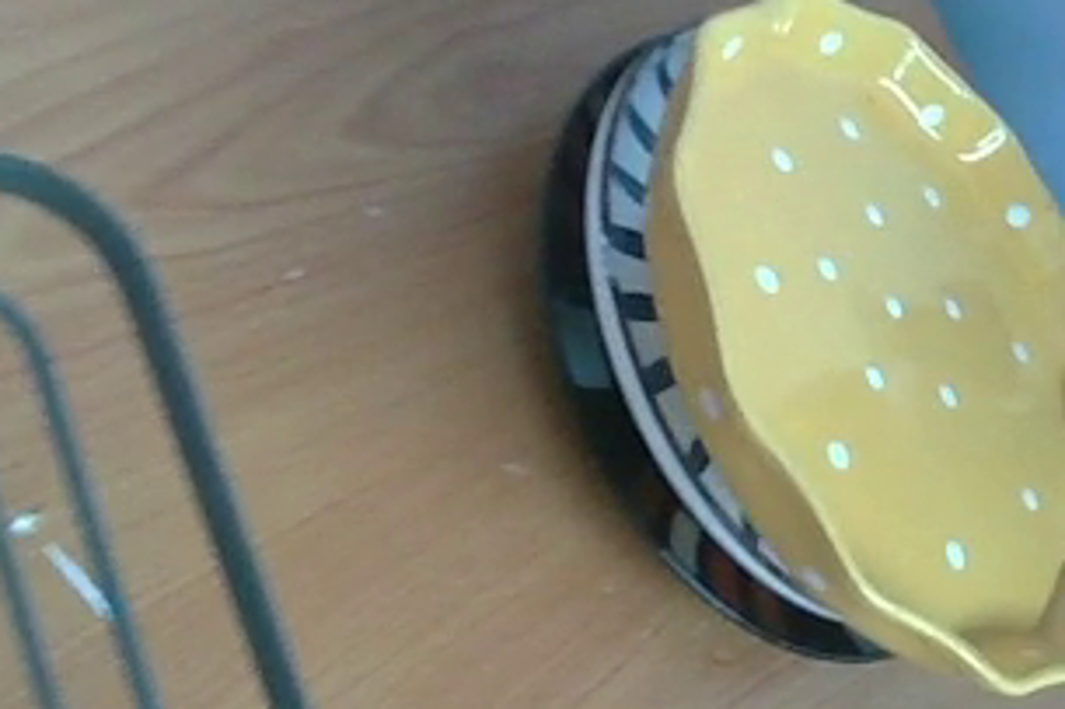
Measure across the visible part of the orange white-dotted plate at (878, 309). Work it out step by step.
True span ~ 18.4 cm
Edge pixels: (750, 7), (1036, 686)
Apparent span = sqrt((1036 - 750)**2 + (686 - 7)**2) = 737 px
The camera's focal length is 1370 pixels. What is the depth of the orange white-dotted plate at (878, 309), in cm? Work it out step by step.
Distance = focal length * true span / apparent span = 1370 * 18.4 / 737 = 34.2 cm
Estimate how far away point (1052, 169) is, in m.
0.68
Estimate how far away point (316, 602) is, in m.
0.35
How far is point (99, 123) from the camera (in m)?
0.35
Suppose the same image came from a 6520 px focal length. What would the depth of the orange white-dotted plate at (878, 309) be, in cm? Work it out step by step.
Distance = focal length * true span / apparent span = 6520 * 18.4 / 737 = 162.8 cm
